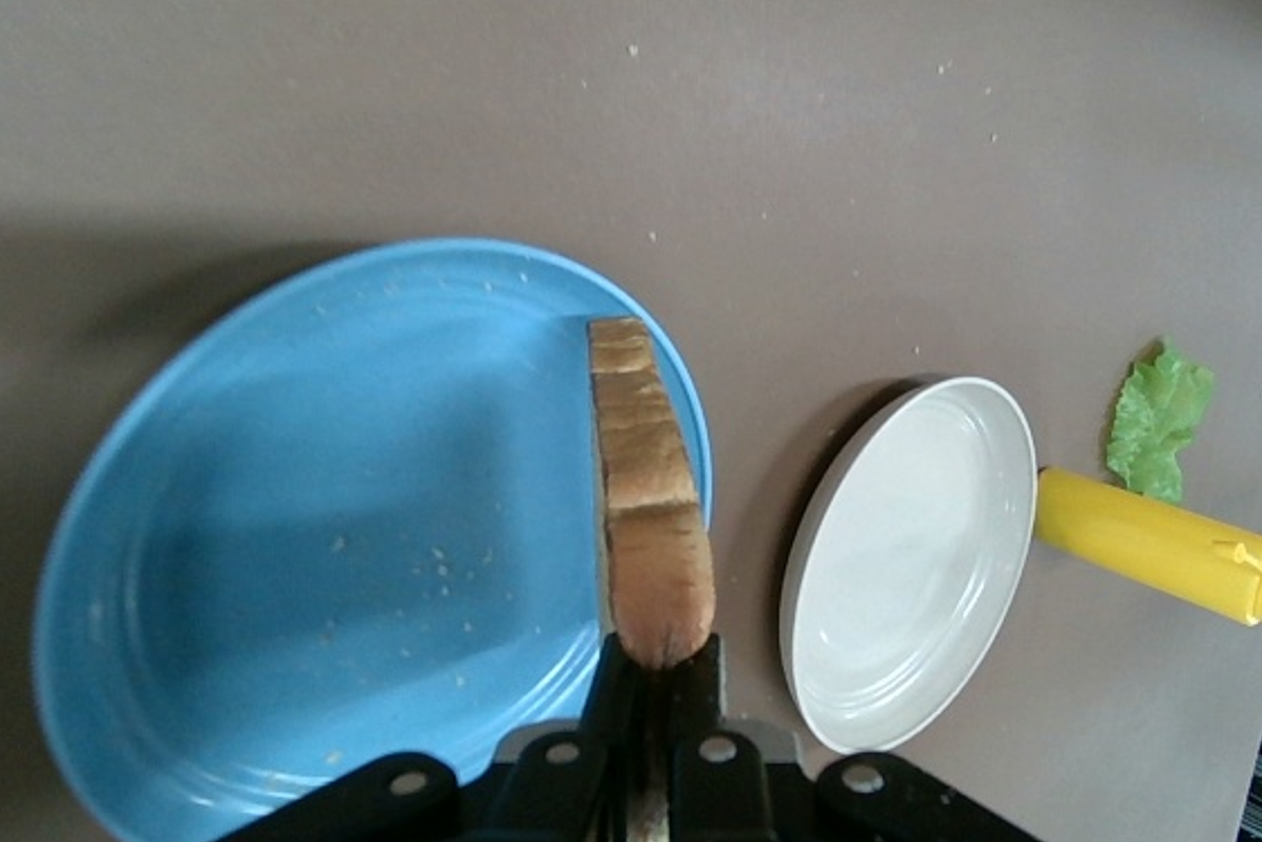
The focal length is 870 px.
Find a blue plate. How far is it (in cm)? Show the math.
Pixel: (319, 564)
Endpoints: (37, 617), (705, 436)
Span in pixels = √((705 − 37)² + (617 − 436)²) = 692 px
Actual span ≈ 20.4 cm
Depth = focal length × actual span ÷ span in pixels = 870 × 20.4 ÷ 692 = 25.6 cm
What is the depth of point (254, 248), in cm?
23.1
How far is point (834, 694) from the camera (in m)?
0.450
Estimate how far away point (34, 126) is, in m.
0.197
